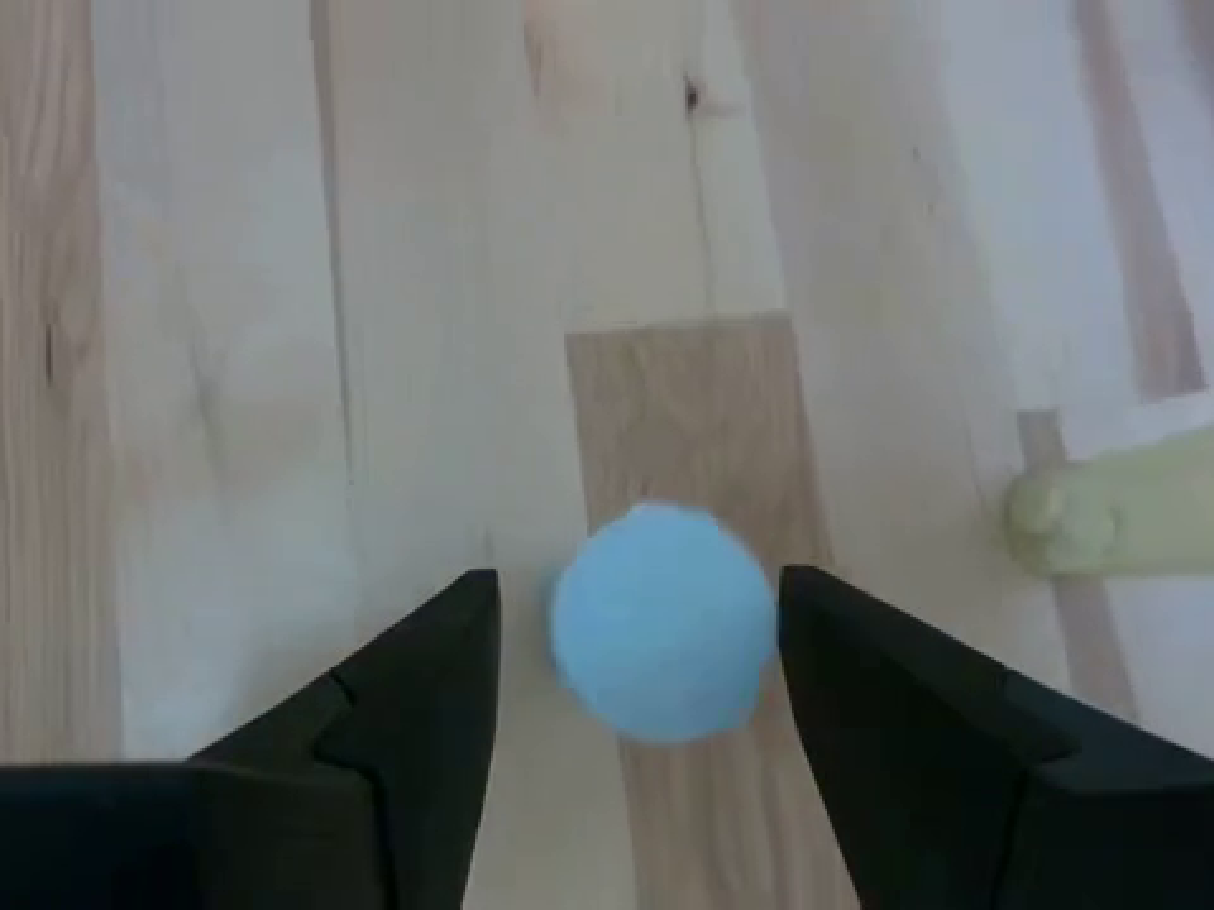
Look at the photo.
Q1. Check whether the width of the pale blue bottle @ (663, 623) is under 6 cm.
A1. Yes

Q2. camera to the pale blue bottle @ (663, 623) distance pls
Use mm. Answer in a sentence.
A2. From where the picture was taken, the pale blue bottle @ (663, 623) is about 94 mm away.

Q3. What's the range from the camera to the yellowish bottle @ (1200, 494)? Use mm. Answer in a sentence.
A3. The camera is separated from the yellowish bottle @ (1200, 494) by 117 mm.

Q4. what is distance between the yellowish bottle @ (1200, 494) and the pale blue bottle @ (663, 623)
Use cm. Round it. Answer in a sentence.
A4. The actual distance between the yellowish bottle @ (1200, 494) and the pale blue bottle @ (663, 623) is close to 9 cm.

